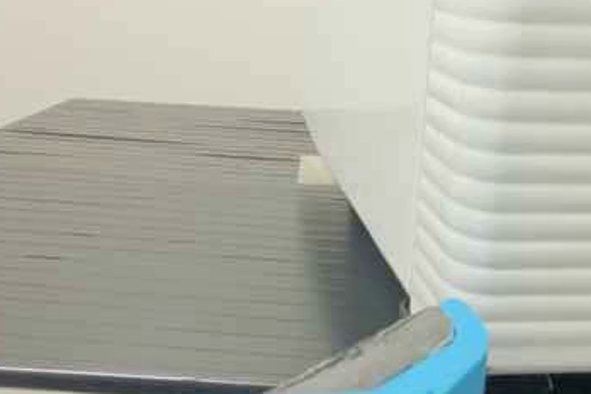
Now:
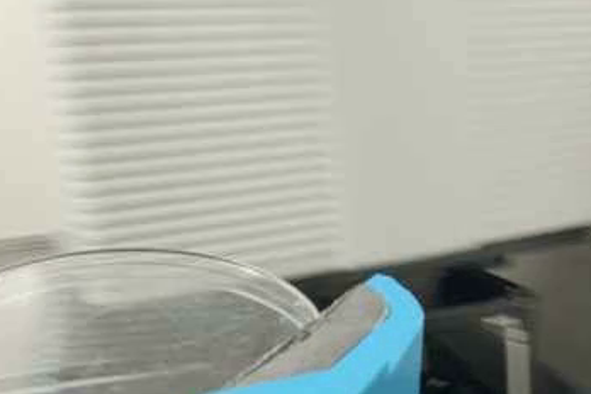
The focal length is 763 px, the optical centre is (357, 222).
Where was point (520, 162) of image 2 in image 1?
out of view
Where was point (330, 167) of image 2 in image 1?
out of view
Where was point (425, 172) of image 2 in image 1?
out of view
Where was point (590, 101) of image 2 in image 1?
out of view
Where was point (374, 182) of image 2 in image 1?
out of view
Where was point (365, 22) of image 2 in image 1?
out of view
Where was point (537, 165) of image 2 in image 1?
out of view
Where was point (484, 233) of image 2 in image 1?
out of view
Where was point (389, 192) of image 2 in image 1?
out of view
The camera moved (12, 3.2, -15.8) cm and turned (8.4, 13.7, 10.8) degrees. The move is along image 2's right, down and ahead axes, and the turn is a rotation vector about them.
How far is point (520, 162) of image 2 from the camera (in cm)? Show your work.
In image 1: out of view, so can't triangulate
Estimated depth ≈ 41.1 cm
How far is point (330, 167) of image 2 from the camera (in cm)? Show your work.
In image 1: out of view, so can't triangulate
Estimated depth ≈ 38.4 cm
